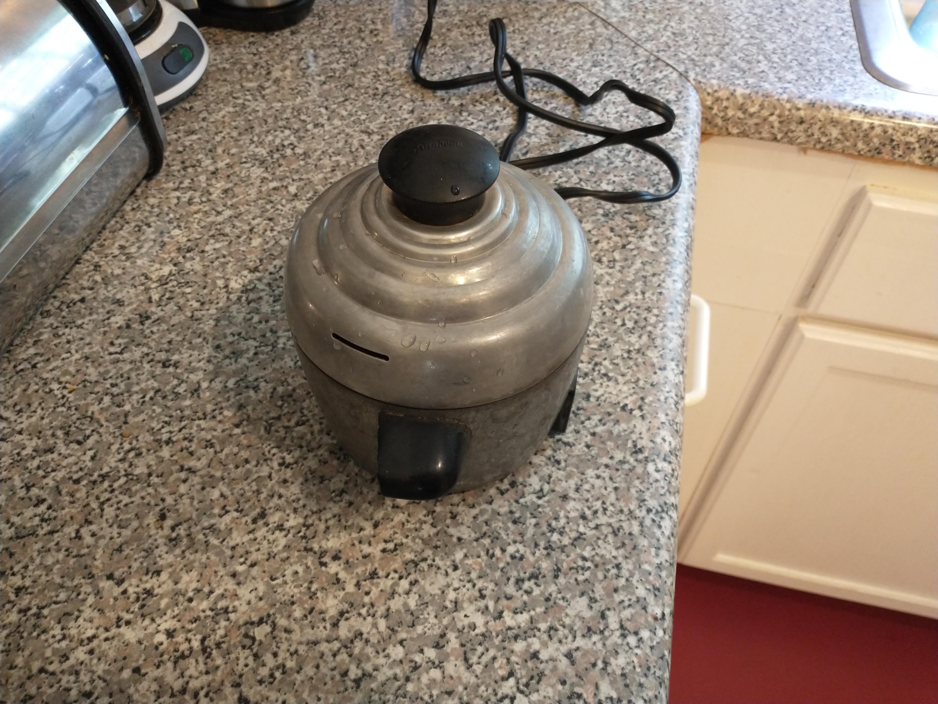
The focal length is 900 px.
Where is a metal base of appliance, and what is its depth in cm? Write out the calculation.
Pixel: (480, 422)
Edges: (326, 420), (565, 422)
Span in pixels = sqrt((565 - 326)**2 + (422 - 420)**2) = 239 px
Actual span ~ 12.8 cm
Depth = focal length * actual span / span in pixels = 900 * 12.8 / 239 = 48.2 cm
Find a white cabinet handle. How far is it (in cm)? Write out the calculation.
Pixel: (700, 351)
Edges: (696, 403), (703, 299)
Span in pixels = sqrt((703 - 696)**2 + (403 - 299)**2) = 104 px
Actual span ~ 9.3 cm
Depth = focal length * actual span / span in pixels = 900 * 9.3 / 104 = 80.5 cm
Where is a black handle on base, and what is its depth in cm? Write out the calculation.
Pixel: (417, 457)
Edges: (378, 446), (459, 468)
Span in pixels = sqrt((459 - 378)**2 + (468 - 446)**2) = 84 px
Actual span ~ 4.1 cm
Depth = focal length * actual span / span in pixels = 900 * 4.1 / 84 = 43.9 cm
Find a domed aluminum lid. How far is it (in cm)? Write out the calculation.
Pixel: (437, 293)
Edges: (285, 293), (592, 290)
Span in pixels = sqrt((592 - 285)**2 + (293 - 290)**2) = 307 px
Actual span ~ 15.0 cm
Depth = focal length * actual span / span in pixels = 900 * 15.0 / 307 = 44.0 cm
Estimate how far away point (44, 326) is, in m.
0.604
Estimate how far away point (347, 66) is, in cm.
81.4
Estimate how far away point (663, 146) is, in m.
0.729
